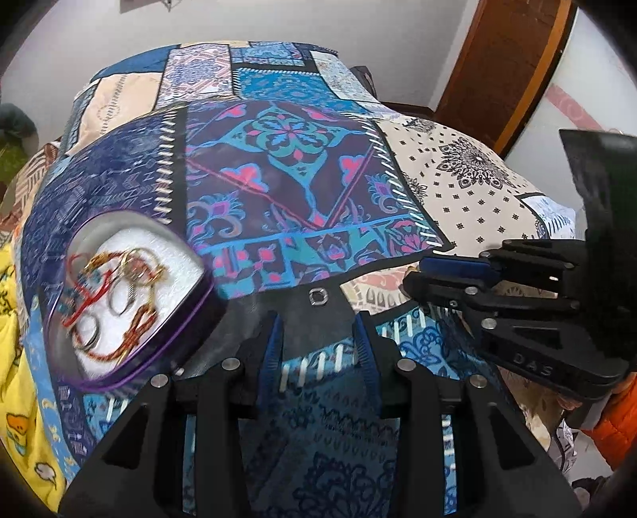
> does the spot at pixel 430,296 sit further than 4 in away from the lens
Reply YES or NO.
YES
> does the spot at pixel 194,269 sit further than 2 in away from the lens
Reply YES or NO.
YES
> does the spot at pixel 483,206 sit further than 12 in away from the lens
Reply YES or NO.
NO
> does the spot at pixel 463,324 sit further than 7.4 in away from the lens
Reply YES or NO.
NO
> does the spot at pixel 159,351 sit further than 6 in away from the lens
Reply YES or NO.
NO
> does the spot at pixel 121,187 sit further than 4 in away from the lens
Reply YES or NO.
YES
